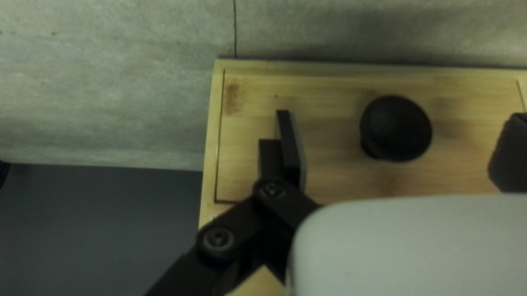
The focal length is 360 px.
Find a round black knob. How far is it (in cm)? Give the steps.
Location: (394, 123)
Opposite edges: (360, 128), (431, 128)
Span in the image = 431 - 360 = 71 px
True span: about 2.9 cm
Distance from the camera = focal length * true span / span in the image = 360 * 2.9 / 71 = 14.7 cm
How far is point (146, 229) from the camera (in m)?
0.474
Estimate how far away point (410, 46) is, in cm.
18.6
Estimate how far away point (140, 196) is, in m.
0.485
